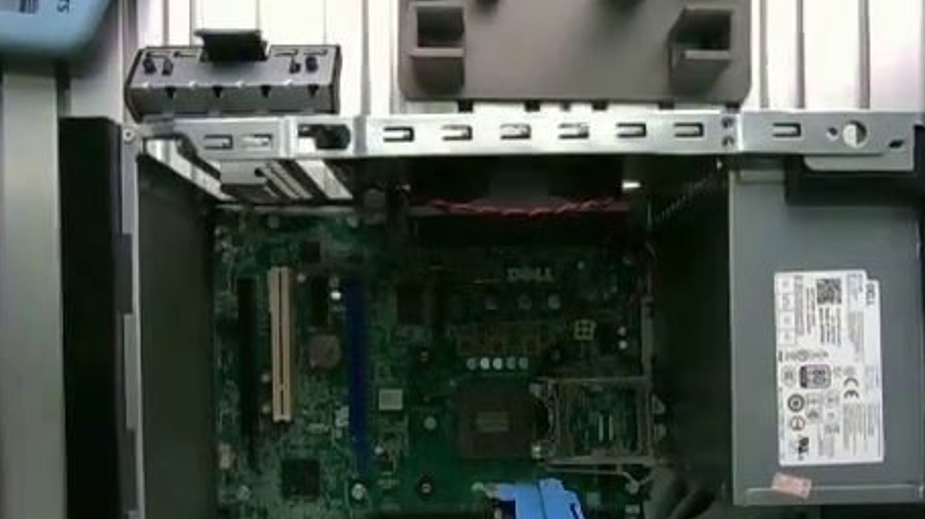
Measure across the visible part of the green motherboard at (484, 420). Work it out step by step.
True size ≈ 24.3 cm
Edges: (219, 420), (653, 420)
Apparent size = 653 − 219 = 434 px
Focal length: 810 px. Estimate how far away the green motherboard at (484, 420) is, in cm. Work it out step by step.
Depth = focal length × true size / apparent size = 810 × 24.3 / 434 = 45.4 cm
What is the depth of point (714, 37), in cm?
45.5
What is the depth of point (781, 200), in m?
0.321
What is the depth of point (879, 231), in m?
0.320
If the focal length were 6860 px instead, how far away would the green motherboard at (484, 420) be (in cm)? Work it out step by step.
Depth = focal length × true size / apparent size = 6860 × 24.3 / 434 = 384.1 cm
